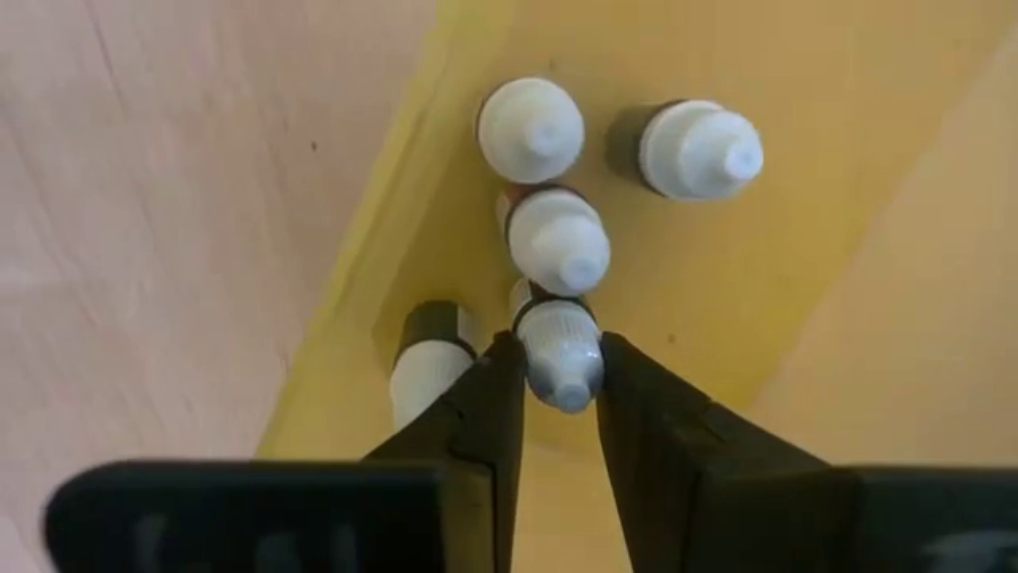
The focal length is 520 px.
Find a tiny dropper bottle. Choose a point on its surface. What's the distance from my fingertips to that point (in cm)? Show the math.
Where the fingertips would meet: pixel (560, 375), depth: about 10.9 cm
Tiny dropper bottle: pixel (559, 350), depth: about 9.5 cm
Ahead = object depth - fingertip depth = 9.5 - 10.9 = -1.4 cm
Right of the fingertips: about -0.2 cm
Down from the fingertips: about -0.7 cm
Straight-line distance = sqrt(ahead^2 + right^2 + down^2) = sqrt((-1.4)^2 + (-0.2)^2 + (-0.7)^2) = 1.6 cm
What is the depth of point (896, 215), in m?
0.134
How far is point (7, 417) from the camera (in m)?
0.125
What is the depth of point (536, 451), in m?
0.145
